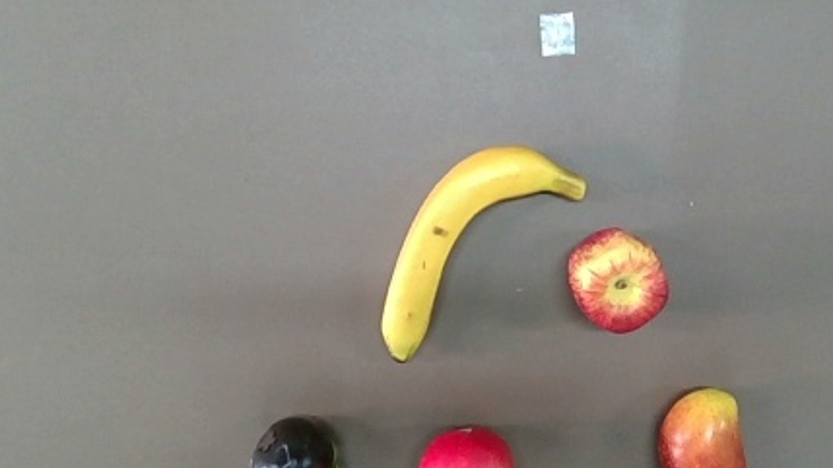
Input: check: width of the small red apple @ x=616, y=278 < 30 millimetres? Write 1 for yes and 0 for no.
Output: 0
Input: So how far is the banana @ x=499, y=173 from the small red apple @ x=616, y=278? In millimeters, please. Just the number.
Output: 109
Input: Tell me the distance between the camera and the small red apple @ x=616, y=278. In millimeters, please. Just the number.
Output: 518
